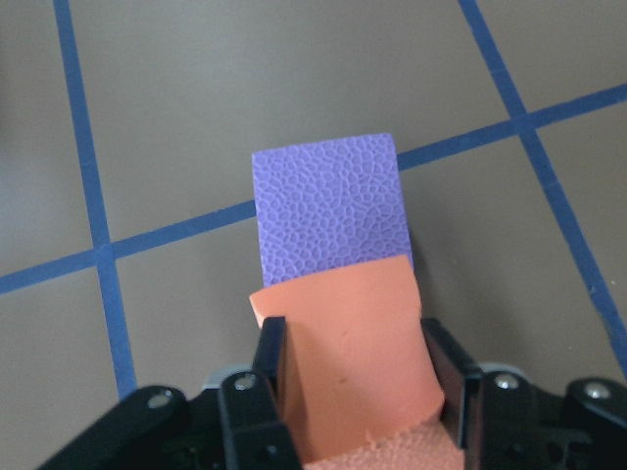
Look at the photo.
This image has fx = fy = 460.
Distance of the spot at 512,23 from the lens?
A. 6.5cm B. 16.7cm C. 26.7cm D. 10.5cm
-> C. 26.7cm
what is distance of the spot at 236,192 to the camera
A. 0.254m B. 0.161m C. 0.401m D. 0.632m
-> A. 0.254m
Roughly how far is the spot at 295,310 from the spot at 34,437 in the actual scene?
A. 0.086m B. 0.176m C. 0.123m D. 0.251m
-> B. 0.176m
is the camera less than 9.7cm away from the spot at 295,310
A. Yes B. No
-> B. No
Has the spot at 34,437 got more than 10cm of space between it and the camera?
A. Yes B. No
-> A. Yes
